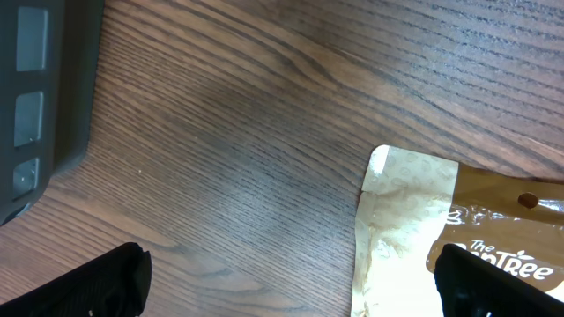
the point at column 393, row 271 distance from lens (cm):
15.7
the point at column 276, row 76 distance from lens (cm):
15.4
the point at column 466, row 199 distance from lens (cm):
14.5
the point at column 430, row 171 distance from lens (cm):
14.9
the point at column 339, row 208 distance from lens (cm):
17.2
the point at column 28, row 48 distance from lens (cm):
12.1
